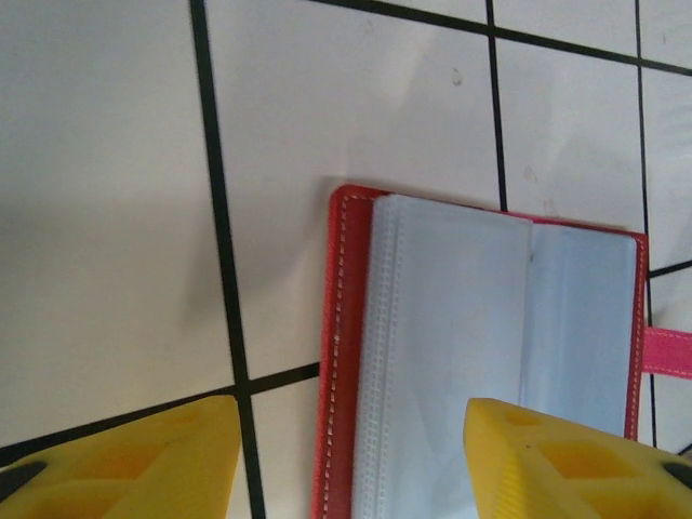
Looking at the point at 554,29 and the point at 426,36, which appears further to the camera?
the point at 554,29

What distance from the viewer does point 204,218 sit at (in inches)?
3.94

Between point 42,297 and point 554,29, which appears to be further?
point 554,29

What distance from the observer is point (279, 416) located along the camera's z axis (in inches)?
4.37

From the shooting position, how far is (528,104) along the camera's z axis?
0.16m

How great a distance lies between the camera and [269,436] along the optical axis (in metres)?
0.11

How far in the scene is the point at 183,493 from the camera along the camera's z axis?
0.213ft

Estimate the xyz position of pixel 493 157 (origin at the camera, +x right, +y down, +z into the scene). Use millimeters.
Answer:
(52, -36, 148)

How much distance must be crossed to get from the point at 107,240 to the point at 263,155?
1.61 inches

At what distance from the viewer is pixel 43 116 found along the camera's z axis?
0.08 meters

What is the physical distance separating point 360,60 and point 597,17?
0.13 m

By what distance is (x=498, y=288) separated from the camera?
0.446ft

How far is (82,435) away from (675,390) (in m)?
0.27

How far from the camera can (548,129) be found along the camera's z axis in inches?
6.44

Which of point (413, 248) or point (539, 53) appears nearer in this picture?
point (413, 248)

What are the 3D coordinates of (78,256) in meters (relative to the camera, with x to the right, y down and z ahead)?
(-0.055, -0.001, 0.087)

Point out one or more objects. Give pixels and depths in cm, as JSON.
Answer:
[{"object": "wallet", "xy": [454, 314], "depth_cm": 12.6}]

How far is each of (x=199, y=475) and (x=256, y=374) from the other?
3.7cm
